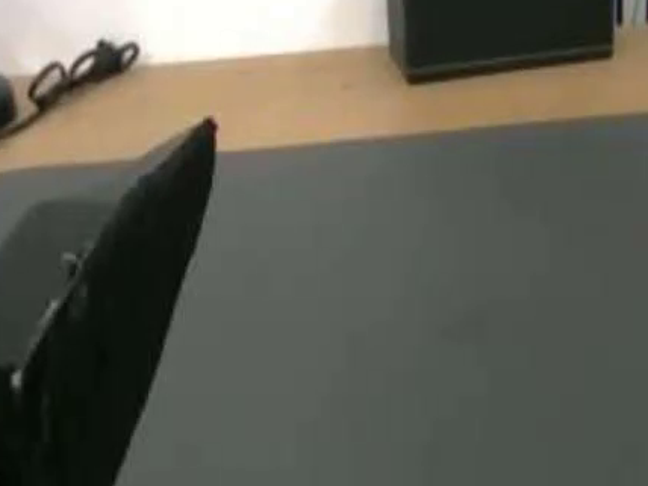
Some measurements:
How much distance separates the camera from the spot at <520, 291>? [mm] About 362 millimeters.
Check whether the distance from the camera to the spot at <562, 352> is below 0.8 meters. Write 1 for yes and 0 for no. 1
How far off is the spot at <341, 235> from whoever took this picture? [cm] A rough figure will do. About 43 centimeters.
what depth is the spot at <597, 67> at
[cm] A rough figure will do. About 64 centimeters.
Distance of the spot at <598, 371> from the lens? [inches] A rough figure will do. About 12 inches.
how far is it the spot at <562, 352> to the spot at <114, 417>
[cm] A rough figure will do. About 25 centimeters.
